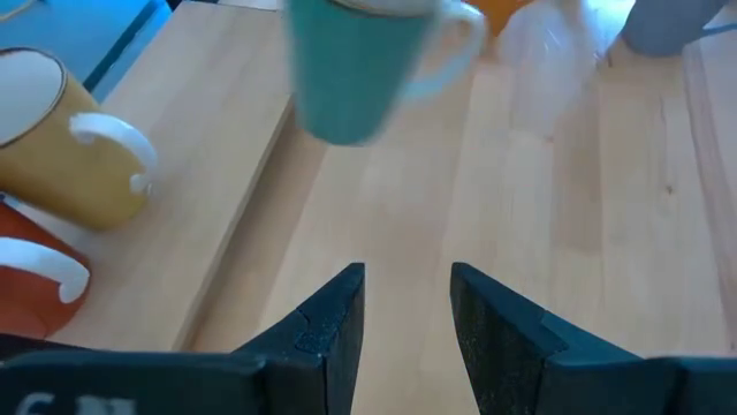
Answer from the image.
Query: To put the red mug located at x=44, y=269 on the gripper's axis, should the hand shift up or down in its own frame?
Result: down
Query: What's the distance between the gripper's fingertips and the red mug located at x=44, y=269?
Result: 24.8cm
